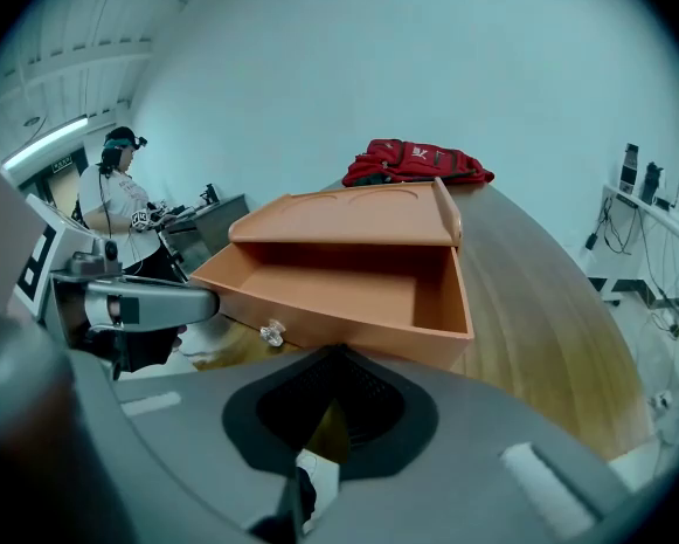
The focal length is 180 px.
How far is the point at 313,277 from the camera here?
0.654 ft

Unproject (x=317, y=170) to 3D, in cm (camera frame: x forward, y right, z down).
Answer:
(90.5, -12.6, -57.5)

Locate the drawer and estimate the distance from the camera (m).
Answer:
(338, 289), 0.178 m

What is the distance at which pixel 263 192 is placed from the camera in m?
1.123

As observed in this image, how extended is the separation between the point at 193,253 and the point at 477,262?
1.706 metres

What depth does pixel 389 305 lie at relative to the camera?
0.495ft

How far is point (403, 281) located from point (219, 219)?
132.0cm

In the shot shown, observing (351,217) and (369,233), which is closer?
(369,233)

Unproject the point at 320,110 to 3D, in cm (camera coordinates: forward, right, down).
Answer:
(68.7, -9.4, -80.7)

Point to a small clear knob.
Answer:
(274,334)

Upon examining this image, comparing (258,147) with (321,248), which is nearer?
(321,248)

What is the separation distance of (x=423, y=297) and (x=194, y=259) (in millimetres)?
1728

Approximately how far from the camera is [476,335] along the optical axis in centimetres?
11.5

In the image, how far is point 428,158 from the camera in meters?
0.478

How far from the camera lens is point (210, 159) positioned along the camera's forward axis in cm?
108.2

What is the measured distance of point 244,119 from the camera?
2.659 ft

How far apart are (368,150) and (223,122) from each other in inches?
43.16

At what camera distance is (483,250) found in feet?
0.611

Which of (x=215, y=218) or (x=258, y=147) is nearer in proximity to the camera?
(x=258, y=147)
